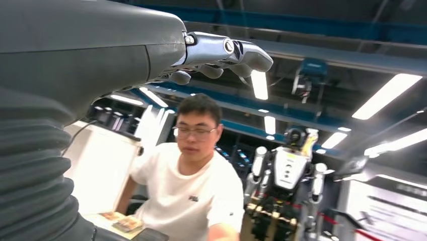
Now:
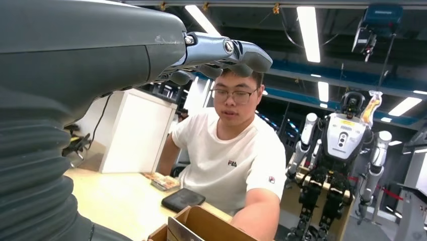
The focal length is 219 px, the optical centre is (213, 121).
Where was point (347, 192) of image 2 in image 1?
[293, 220]
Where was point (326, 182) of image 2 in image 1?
[275, 212]
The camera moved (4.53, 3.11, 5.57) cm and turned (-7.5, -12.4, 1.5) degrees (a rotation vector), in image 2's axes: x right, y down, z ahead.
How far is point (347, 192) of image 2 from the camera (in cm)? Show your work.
In image 1: (293, 220)
Lens distortion: small
With the camera's turn undone = (293, 220) rotated by (7.5, 12.4, -1.5) degrees = (349, 193)
Shift in x = 349 - 347 = 2 px, too small to triangulate
Depth by eye ≈ 186.3 cm
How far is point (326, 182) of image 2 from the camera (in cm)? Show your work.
In image 1: (275, 212)
Lens distortion: small
With the camera's turn undone = (275, 212) rotated by (7.5, 12.4, -1.5) degrees = (328, 184)
Shift in x = 328 - 326 = 2 px, too small to triangulate
Depth by eye ≈ 192.0 cm
